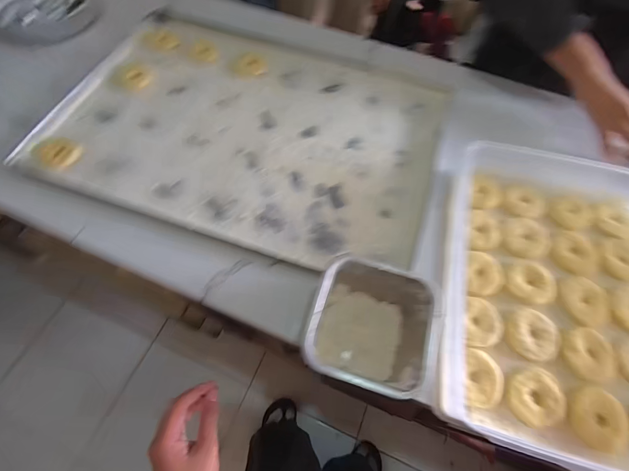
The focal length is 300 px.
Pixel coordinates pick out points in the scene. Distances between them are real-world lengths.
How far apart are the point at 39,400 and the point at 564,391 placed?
1.679 metres

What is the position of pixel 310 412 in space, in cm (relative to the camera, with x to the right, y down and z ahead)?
(-1.5, 60.7, 105.5)

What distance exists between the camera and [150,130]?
49.8 centimetres

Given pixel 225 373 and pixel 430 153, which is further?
pixel 225 373

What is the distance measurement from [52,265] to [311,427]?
1079 mm

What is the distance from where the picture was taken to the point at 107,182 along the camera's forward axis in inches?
18.06

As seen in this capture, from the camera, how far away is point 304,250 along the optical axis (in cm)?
41.7

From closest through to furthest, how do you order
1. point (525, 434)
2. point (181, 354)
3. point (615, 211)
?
point (525, 434) → point (615, 211) → point (181, 354)

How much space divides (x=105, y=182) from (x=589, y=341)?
67.8cm

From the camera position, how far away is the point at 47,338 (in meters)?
1.137

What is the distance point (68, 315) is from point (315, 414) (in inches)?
40.15

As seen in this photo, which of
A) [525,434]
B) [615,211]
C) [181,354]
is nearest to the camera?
[525,434]

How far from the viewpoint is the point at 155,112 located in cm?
51.0

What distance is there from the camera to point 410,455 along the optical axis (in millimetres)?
990

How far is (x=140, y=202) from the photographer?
440mm

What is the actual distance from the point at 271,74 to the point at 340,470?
42.04 inches

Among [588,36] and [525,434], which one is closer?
[525,434]

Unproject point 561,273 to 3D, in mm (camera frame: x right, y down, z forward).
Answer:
(318, 49, 393)

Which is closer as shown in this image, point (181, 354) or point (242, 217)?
point (242, 217)

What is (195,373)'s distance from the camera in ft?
3.298

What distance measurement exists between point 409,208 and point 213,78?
1.372 feet

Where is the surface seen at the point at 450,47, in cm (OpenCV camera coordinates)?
(75.1, -104.5, 168.1)

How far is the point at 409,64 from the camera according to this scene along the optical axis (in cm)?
57.3
